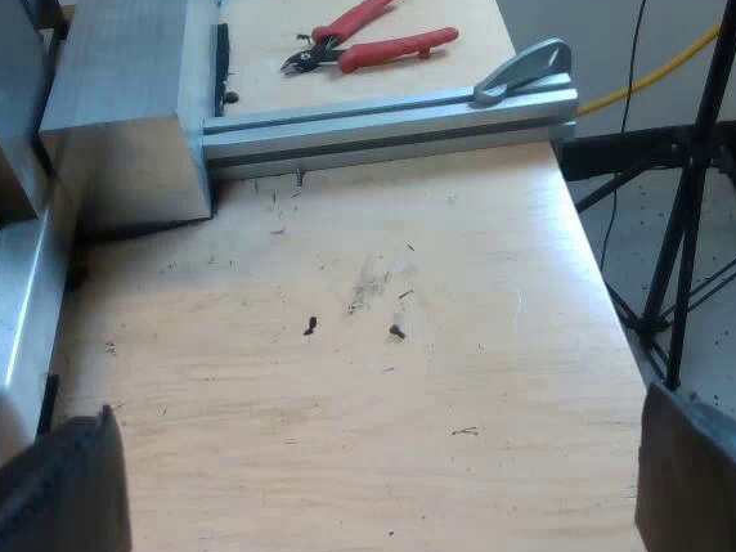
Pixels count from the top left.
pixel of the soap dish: No soap dish in view
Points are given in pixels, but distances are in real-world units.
pixel (452, 106) → pixel (256, 345) length: 8.2 in
pixel of the aluminium rail: (389, 111)
